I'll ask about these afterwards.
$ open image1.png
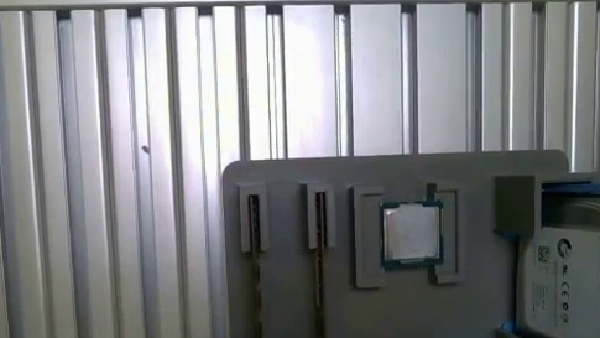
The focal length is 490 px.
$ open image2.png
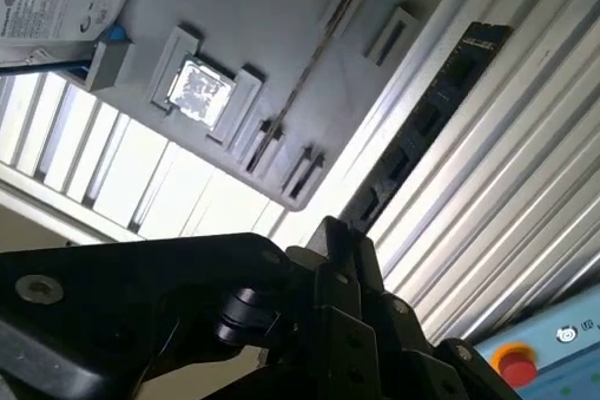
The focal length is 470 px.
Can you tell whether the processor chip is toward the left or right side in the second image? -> left
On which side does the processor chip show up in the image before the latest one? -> right
